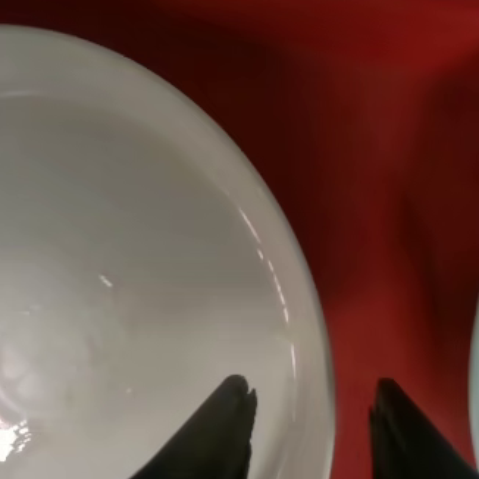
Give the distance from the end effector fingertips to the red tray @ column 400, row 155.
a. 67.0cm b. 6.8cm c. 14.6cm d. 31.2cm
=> b
